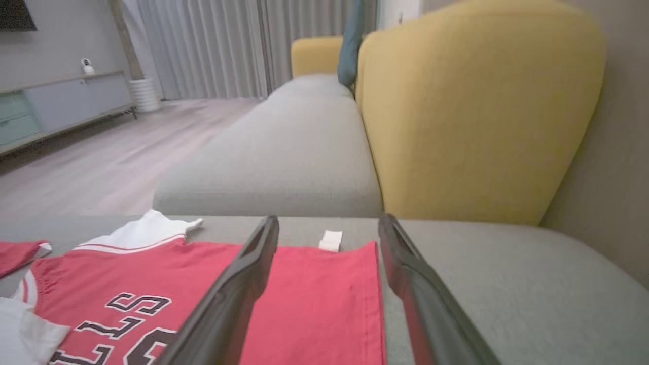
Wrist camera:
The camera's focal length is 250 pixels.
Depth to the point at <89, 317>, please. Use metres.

About 0.245 m.

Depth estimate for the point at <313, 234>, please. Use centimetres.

Roughly 36.3 cm from the viewpoint.

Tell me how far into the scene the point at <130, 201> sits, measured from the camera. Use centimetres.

Estimated at 120.3 cm.

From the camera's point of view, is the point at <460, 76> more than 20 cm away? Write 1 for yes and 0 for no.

1

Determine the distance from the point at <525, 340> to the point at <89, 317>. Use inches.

16.8 in

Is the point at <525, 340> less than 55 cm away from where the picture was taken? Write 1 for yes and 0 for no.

1

